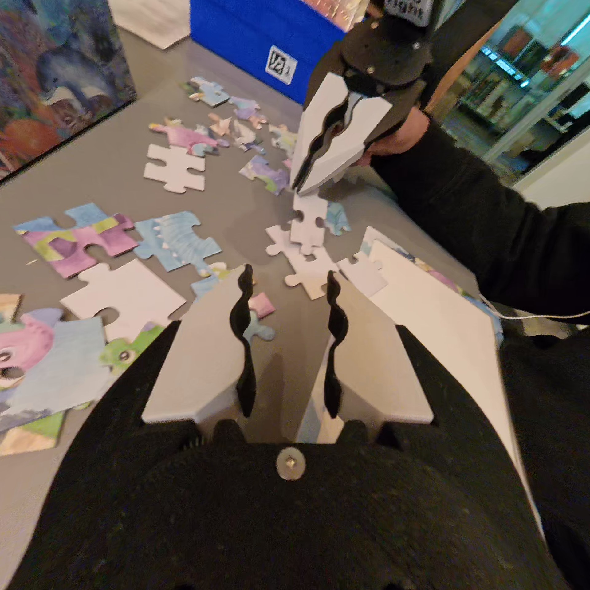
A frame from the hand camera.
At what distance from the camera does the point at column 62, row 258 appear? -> Around 15.0 centimetres.
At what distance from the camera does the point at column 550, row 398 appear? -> Around 22.8 centimetres.
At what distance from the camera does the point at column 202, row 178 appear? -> Around 23.2 centimetres.
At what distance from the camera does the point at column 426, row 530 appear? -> Around 4.2 centimetres.
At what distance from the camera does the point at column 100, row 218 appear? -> Around 17.2 centimetres.
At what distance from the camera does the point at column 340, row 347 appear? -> Around 8.3 centimetres.
